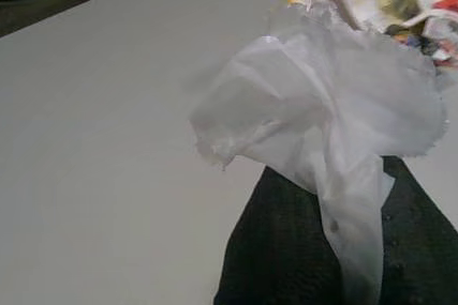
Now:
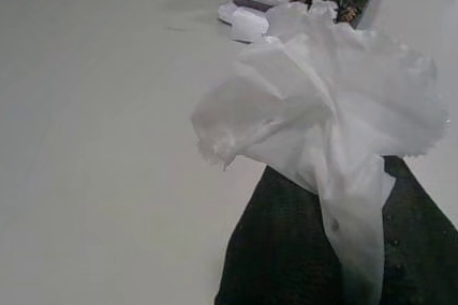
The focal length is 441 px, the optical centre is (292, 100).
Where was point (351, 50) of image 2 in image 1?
moved
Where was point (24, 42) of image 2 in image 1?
[27, 124]
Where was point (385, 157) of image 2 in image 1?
on the gripper
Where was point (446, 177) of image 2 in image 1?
out of view
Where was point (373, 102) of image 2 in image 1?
moved
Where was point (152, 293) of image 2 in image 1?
out of view
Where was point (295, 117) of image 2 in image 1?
moved
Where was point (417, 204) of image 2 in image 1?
on the gripper
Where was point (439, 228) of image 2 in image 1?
on the gripper
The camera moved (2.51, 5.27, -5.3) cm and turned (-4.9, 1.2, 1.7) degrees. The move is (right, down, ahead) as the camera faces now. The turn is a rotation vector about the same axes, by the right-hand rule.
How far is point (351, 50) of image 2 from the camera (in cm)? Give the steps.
Same point in image 1: it moved, so can't triangulate
Depth by eye ~ 8.7 cm
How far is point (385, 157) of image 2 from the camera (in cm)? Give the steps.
Same point in image 1: it moves with the camera, so can't triangulate
Depth by eye ~ 7.7 cm
